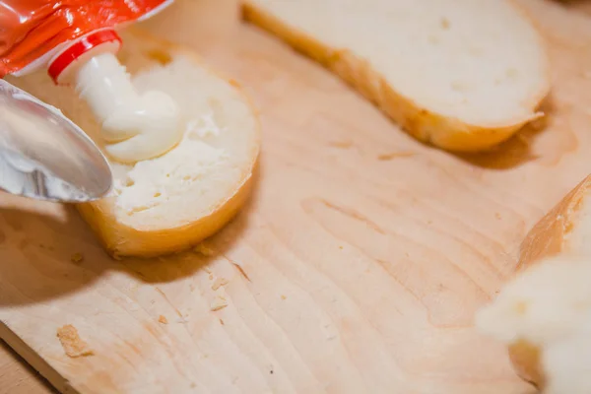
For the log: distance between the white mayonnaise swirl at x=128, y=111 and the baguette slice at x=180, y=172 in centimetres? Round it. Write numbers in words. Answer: three centimetres
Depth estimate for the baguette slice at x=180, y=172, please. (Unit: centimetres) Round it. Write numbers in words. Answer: thirty centimetres
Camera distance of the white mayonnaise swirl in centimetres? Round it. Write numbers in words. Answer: twenty-nine centimetres
